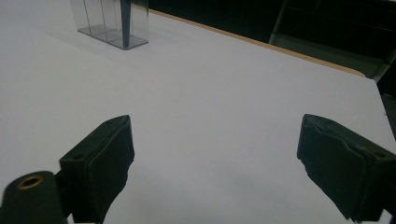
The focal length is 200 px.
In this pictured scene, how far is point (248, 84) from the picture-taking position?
0.295 metres

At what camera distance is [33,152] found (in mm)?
161

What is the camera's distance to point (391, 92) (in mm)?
1462

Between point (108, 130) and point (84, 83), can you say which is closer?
point (108, 130)

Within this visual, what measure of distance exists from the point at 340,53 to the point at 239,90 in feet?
5.296

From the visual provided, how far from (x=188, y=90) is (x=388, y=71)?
172.1cm

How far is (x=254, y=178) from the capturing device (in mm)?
170

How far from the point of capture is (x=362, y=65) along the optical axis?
4.727 feet

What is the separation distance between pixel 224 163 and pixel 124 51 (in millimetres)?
255

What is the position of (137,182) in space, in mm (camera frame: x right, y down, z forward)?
(-46, 53, 154)

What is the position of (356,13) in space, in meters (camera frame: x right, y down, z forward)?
(1.078, -0.672, 1.362)

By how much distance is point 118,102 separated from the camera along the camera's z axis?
22.5cm

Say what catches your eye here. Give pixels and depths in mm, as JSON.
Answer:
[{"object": "organizer", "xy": [112, 28], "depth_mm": 319}]

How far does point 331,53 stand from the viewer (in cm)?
149.8

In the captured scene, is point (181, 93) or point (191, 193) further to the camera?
point (181, 93)

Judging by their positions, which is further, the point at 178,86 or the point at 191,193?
the point at 178,86

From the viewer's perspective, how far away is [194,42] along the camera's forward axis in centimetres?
39.8

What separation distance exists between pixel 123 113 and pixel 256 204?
5.99 inches
